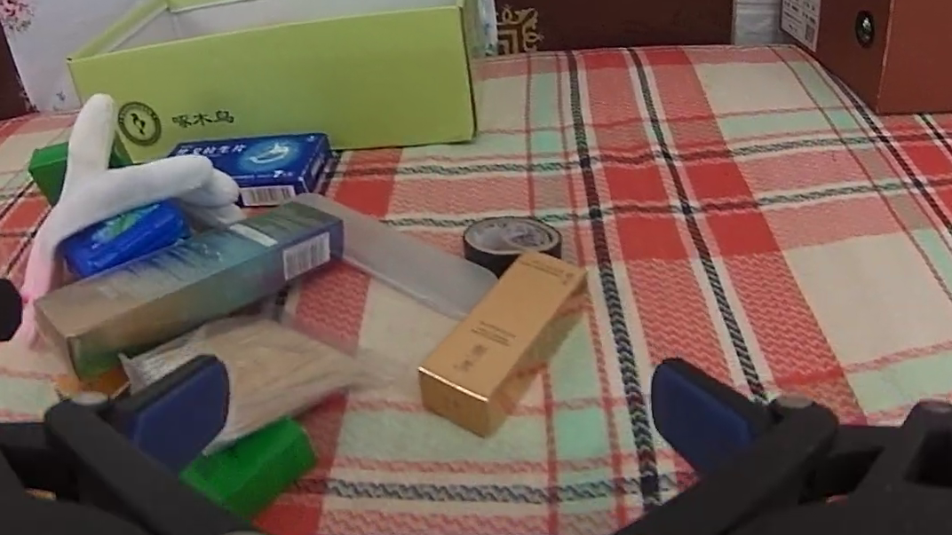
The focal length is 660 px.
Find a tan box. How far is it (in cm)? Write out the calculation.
Position in the image: (491, 356)
Opposite edges: (471, 312), (541, 365)
Size in the image = sqrt((541 - 471)**2 + (365 - 312)**2) = 88 px
Real size ~ 3.4 cm
Distance = focal length * real size / size in the image = 660 * 3.4 / 88 = 25.5 cm
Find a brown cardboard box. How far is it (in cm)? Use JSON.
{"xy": [925, 19], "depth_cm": 33.5}
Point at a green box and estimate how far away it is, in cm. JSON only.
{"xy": [363, 51], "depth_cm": 38.1}
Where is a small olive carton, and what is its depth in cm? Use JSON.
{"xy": [141, 304], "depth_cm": 23.4}
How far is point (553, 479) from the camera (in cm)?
21.3
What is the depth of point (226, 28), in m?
0.541
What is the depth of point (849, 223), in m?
0.302
